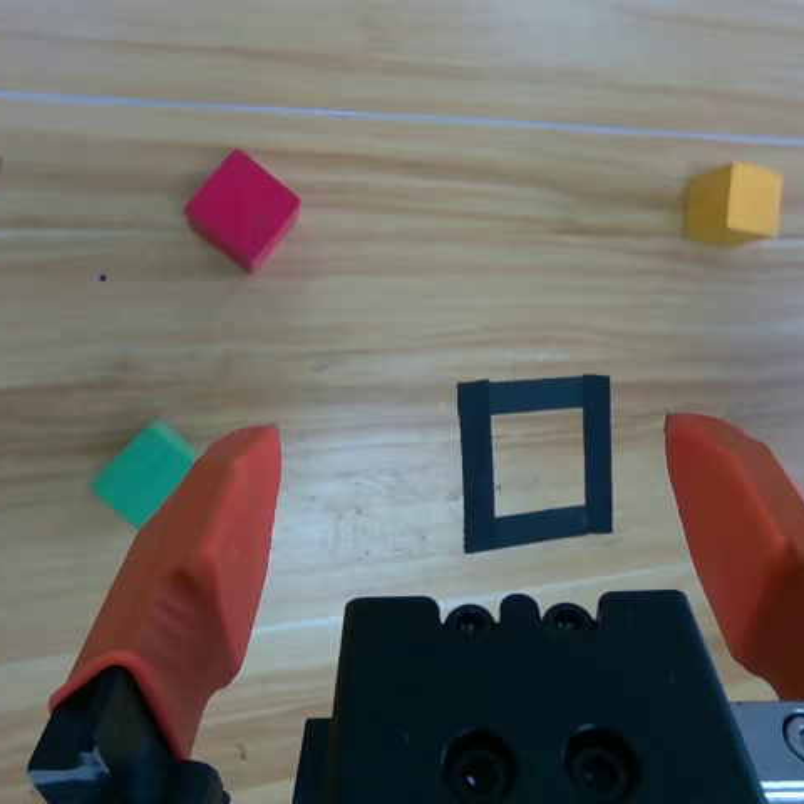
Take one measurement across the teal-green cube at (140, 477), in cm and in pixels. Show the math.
Physical size ≈ 4.4 cm
Opposite edges: (113, 508), (178, 436)
Apparent size = sqrt((178 - 113)^2 + (508 - 436)^2) = 97 px
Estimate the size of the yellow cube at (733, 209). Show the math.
Physical size ≈ 4.9 cm
Opposite edges: (733, 163), (733, 243)
Apparent size = 243 - 163 = 80 px
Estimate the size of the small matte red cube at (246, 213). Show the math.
Physical size ≈ 4.3 cm
Opposite edges: (206, 181), (279, 240)
Apparent size = sqrt((279 - 206)^2 + (240 - 181)^2) = 94 px
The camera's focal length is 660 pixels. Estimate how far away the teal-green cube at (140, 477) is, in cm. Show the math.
Depth = focal length * physical size / apparent size = 660 * 4.4 / 97 = 29.9 cm
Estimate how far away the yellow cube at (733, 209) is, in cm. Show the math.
Depth = focal length * physical size / apparent size = 660 * 4.9 / 80 = 40.4 cm
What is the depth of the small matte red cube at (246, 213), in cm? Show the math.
Depth = focal length * physical size / apparent size = 660 * 4.3 / 94 = 30.2 cm
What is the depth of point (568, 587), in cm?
42.0
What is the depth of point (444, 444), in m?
0.39
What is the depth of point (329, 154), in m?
0.36
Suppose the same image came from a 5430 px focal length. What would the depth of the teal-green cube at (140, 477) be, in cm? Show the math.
Depth = focal length * physical size / apparent size = 5430 * 4.4 / 97 = 246.3 cm
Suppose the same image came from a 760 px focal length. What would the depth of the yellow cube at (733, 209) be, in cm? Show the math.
Depth = focal length * physical size / apparent size = 760 * 4.9 / 80 = 46.6 cm
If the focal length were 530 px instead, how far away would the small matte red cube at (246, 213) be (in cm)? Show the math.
Depth = focal length * physical size / apparent size = 530 * 4.3 / 94 = 24.2 cm
